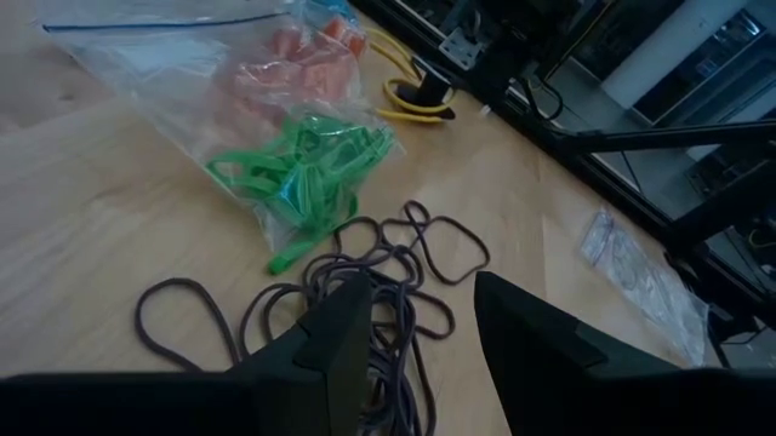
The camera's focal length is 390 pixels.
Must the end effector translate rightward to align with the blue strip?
no
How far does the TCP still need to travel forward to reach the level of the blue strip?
about 13.4 cm
